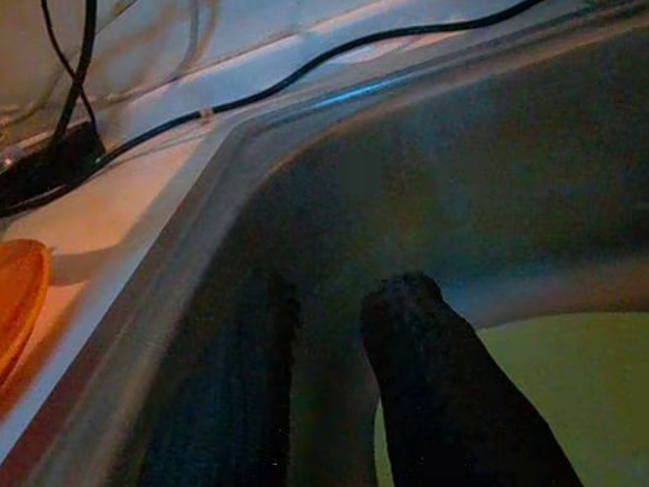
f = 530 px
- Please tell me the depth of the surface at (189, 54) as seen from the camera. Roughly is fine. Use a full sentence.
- The depth of the surface at (189, 54) is 16 in.
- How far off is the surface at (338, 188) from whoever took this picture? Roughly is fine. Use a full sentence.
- In camera coordinates, the surface at (338, 188) has a depth of 12 in.
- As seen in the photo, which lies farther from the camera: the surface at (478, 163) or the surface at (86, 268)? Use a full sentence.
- Of the surface at (478, 163) and the surface at (86, 268), the one sitting further away is the surface at (478, 163).
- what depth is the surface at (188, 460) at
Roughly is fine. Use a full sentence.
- The distance between the camera and the surface at (188, 460) comes out to 2 in.
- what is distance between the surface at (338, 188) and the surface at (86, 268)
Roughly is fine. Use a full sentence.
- The surface at (86, 268) lies at a distance from the surface at (338, 188) of about 6 in.
